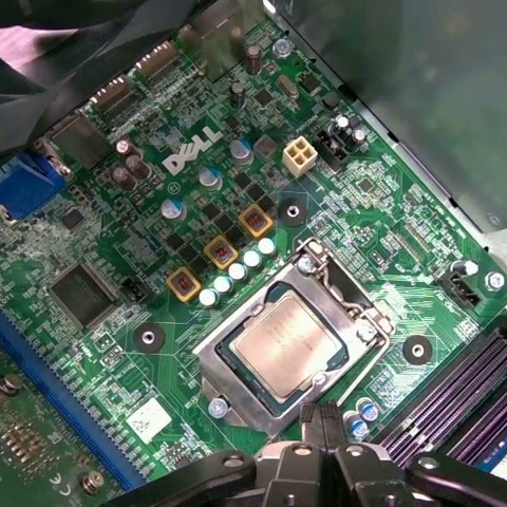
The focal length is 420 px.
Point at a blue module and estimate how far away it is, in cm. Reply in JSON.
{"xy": [29, 180], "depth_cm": 14.7}
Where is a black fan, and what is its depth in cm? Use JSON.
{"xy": [21, 78], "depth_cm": 10.5}
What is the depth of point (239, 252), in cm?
16.5
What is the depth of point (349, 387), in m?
0.16
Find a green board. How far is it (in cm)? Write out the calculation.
Position in the image: (375, 216)
Edges: (91, 411), (380, 138)
Size in the image = √((380 − 91)² + (411 − 138)²) = 398 px
Physical size ≈ 15.8 cm
Distance = focal length × physical size ÷ size in the image = 420 × 15.8 ÷ 398 = 16.7 cm
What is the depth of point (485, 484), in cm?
9.4
